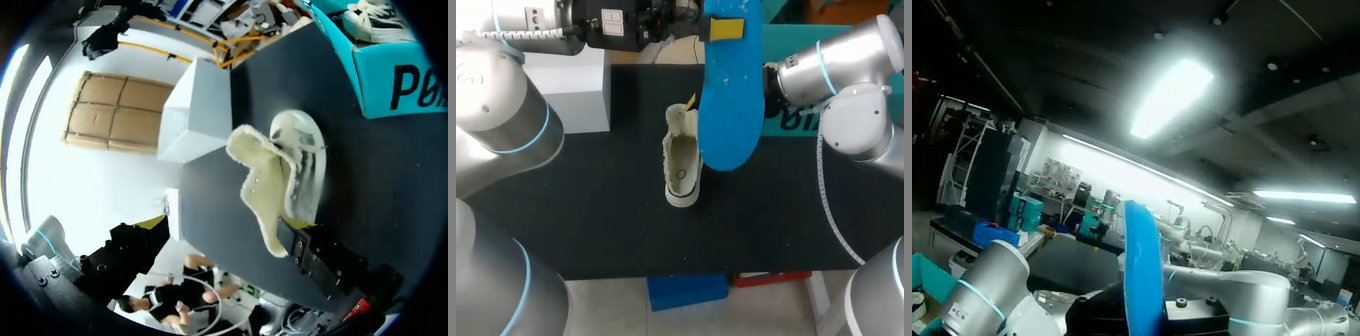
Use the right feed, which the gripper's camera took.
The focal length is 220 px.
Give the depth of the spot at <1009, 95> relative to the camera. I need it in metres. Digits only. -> 3.90
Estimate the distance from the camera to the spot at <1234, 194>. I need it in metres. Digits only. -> 4.84
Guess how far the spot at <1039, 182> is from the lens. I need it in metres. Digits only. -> 5.22
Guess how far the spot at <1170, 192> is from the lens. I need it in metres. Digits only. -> 5.44
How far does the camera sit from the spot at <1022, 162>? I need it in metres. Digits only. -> 4.98
